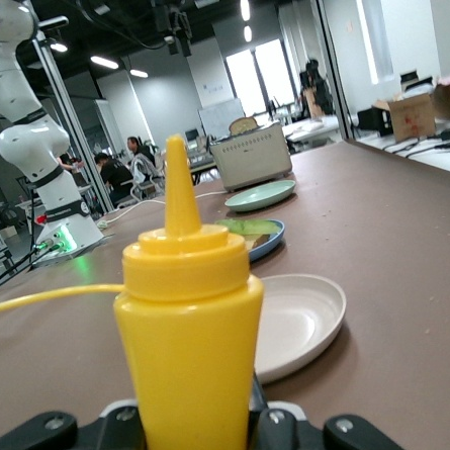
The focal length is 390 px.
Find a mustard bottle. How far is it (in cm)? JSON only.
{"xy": [187, 308], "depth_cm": 9.8}
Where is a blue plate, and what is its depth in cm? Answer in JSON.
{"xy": [259, 252], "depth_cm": 65.0}
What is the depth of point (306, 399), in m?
0.320
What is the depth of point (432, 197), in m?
0.689
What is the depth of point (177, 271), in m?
0.098
